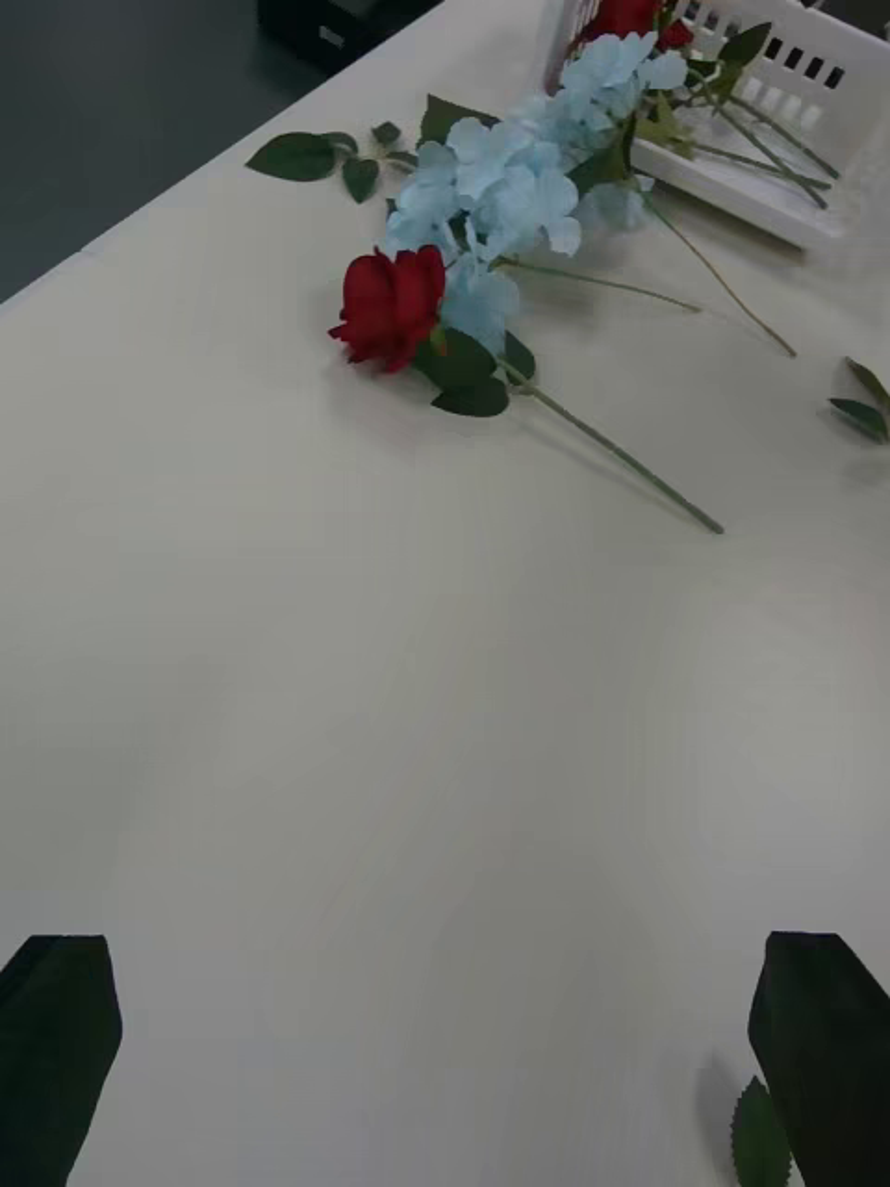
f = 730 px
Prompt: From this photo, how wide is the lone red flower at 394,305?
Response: 6.2 cm

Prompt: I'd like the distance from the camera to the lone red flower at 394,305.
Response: 46.5 cm

